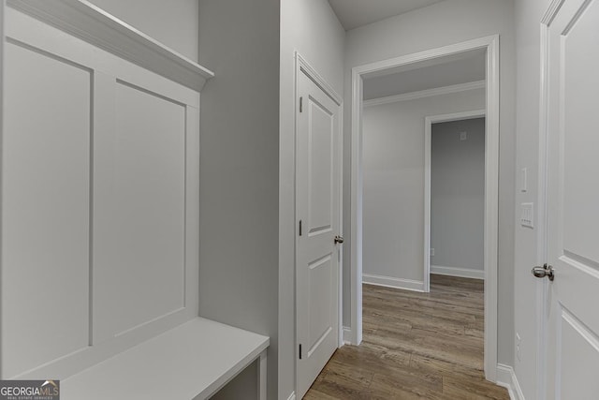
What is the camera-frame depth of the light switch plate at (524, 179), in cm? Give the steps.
Edges: (523, 167), (523, 192)
True size parallel to the image plane ≈ 13.9 cm
Size in the image = 192 - 167 = 25 px
Focal length ≈ 290 px
Distance from the camera = focal length · true size / size in the image = 290 · 13.9 / 25 = 161.2 cm
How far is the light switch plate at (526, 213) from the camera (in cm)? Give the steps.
Edges: (527, 202), (527, 227)
True size parallel to the image plane ≈ 13.4 cm
Size in the image = 227 - 202 = 25 px
Distance from the camera = focal length · true size / size in the image = 290 · 13.4 / 25 = 155.4 cm
